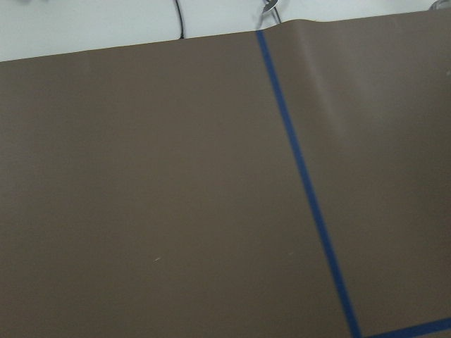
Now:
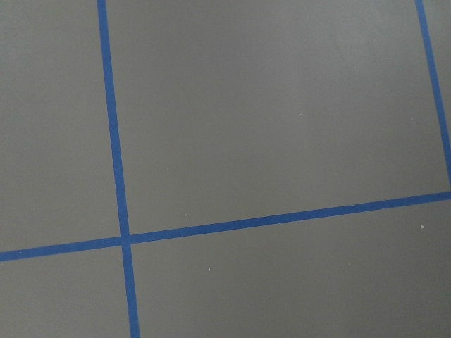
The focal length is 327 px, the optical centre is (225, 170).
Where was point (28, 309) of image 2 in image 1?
out of view
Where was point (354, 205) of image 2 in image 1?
out of view
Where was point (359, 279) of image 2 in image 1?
out of view
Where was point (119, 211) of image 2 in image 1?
out of view
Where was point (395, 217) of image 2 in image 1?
out of view
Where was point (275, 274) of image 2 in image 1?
out of view
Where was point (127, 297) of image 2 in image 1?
out of view
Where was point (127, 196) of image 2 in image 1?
out of view
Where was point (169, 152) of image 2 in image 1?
out of view
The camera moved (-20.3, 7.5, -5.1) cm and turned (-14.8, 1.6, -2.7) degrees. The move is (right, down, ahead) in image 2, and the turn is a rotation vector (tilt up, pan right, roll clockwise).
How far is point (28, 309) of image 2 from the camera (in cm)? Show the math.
In image 1: out of view, so can't triangulate
Depth: about 35.6 cm
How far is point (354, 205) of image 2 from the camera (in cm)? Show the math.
In image 1: out of view, so can't triangulate
Depth: about 39.5 cm
